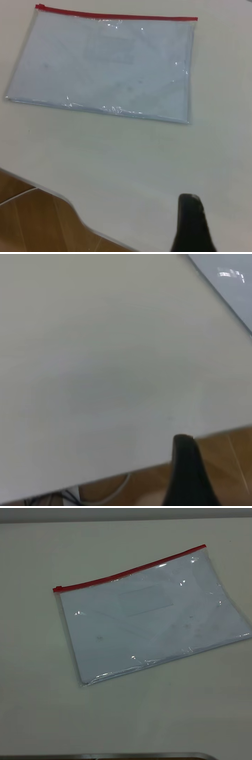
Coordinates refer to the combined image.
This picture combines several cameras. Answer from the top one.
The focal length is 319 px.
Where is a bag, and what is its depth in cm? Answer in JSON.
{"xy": [107, 65], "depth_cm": 58.9}
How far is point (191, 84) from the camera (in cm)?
57.9
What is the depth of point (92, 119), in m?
0.530
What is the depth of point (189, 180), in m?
0.487
